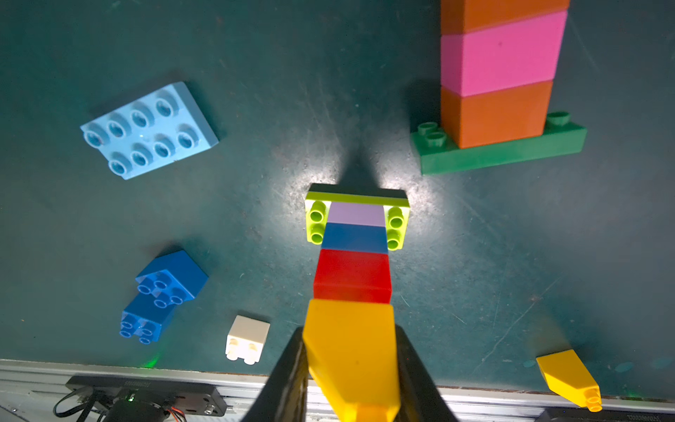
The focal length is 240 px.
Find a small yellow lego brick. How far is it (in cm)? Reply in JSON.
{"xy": [570, 381], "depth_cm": 20.3}
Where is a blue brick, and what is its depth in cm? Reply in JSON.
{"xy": [158, 129], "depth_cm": 12.6}
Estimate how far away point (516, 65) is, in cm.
8.2
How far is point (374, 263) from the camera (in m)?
0.101
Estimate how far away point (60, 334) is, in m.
0.267
